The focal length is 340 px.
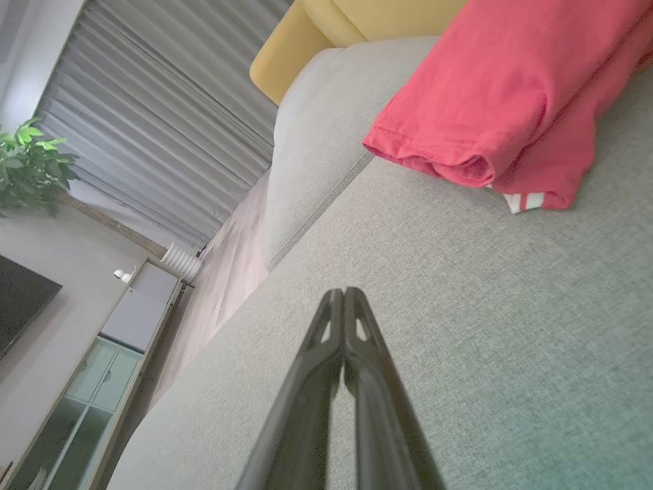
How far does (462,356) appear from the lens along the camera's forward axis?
15.8 cm

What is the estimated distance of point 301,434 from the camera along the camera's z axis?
0.194ft

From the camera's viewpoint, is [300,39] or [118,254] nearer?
[300,39]

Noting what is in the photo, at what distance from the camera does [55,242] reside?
2.875 meters

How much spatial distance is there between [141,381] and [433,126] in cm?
285.4

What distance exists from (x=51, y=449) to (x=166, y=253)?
2.046 m

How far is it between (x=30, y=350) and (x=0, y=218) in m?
1.259

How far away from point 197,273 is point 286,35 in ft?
7.567

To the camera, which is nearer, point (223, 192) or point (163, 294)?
point (163, 294)

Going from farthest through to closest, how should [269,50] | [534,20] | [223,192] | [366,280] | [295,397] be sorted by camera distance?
[223,192] → [269,50] → [366,280] → [534,20] → [295,397]

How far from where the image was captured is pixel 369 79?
69.9cm

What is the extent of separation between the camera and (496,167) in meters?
0.155

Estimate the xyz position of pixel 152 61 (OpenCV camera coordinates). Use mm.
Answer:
(-1617, -1699, 3270)

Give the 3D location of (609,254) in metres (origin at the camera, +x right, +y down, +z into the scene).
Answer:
(0.119, 0.004, 0.134)

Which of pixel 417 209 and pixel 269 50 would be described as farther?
pixel 269 50

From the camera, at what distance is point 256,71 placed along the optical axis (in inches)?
104.72

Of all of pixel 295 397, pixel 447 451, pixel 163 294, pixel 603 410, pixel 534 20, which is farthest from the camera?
pixel 163 294

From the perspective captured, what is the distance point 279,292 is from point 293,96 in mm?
1582

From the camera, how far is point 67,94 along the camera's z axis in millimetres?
3354

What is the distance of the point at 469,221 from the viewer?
0.204 m

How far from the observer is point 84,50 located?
318.8cm

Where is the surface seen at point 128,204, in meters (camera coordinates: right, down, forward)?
(-2.238, -0.454, 3.916)

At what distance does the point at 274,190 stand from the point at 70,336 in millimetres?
2426
